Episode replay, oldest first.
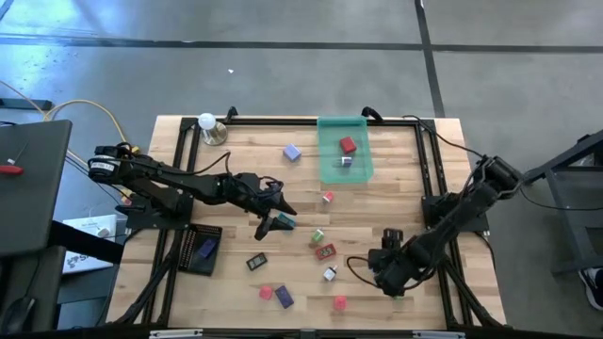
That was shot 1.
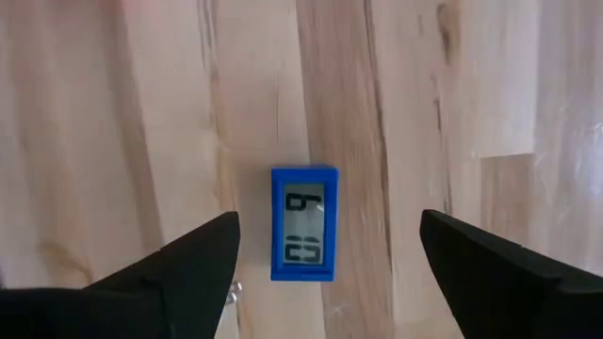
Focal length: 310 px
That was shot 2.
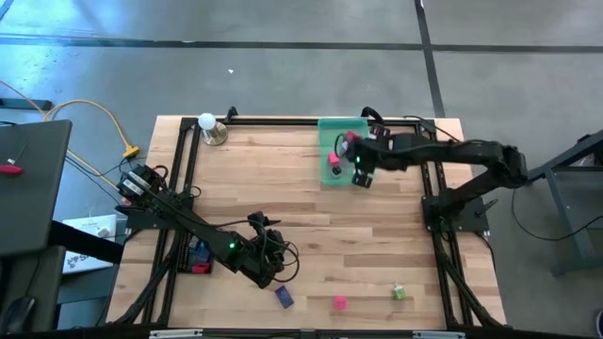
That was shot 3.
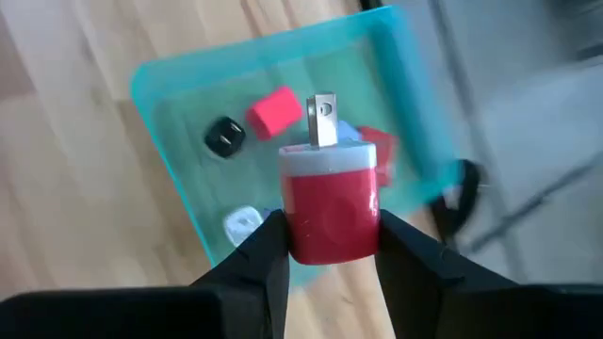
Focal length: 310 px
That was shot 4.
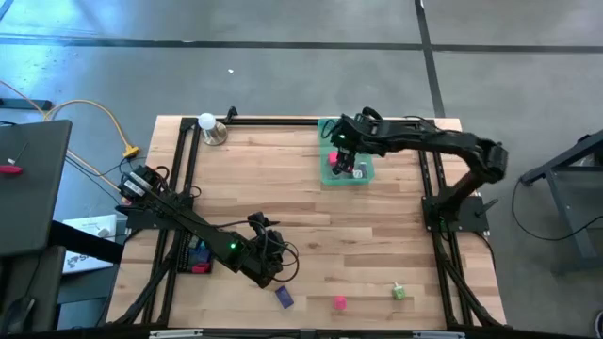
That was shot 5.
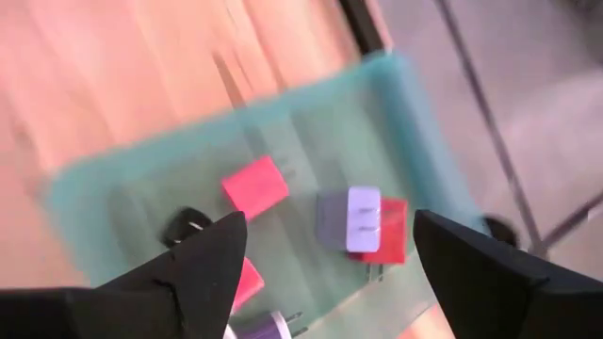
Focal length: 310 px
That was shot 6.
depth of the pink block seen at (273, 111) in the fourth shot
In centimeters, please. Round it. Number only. 26
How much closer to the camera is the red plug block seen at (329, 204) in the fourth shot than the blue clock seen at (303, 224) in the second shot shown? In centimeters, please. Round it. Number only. 8
